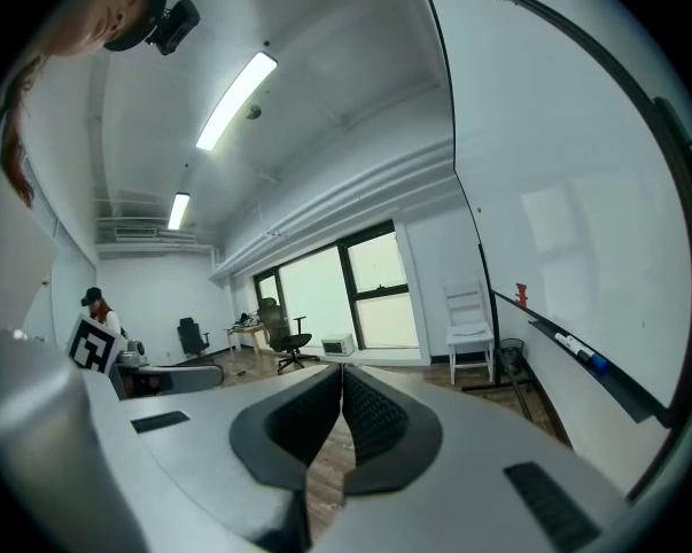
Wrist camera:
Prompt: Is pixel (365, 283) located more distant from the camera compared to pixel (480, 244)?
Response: yes

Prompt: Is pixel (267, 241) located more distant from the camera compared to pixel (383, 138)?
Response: yes

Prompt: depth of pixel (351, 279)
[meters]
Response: about 2.6 meters

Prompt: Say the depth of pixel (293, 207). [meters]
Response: about 2.6 meters

